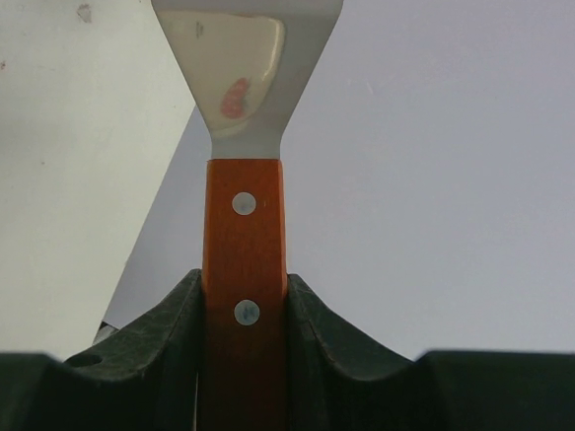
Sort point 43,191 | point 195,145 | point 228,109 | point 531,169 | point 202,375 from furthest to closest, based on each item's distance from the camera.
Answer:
point 195,145
point 531,169
point 43,191
point 228,109
point 202,375

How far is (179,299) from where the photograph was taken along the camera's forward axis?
0.106 m

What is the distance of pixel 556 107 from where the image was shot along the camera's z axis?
38.5 centimetres

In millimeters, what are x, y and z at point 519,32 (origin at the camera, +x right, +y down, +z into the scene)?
(196, -156, 381)

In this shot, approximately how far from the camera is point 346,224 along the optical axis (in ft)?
1.419

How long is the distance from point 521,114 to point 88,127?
0.355 meters

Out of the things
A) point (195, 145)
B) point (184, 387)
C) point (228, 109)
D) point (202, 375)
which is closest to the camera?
point (184, 387)

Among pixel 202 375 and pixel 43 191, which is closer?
pixel 202 375

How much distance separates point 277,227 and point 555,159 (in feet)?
1.194

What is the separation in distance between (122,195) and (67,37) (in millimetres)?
159

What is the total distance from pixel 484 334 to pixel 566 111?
0.213m

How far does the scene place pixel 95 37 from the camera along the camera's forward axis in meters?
0.223

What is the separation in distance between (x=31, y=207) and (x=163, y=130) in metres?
0.140

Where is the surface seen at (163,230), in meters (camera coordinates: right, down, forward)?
(-0.136, 0.016, 0.457)

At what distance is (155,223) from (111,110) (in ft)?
0.657

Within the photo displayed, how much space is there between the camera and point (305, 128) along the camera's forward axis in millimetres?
424

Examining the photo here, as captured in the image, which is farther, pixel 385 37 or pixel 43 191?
pixel 385 37

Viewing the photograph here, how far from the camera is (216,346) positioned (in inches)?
4.24

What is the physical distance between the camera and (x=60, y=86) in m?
0.217

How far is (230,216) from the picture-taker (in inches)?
4.69

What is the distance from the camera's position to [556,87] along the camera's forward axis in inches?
15.08

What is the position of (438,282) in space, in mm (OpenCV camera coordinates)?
(145, 65, 426)

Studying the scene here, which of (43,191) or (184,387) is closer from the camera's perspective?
(184,387)
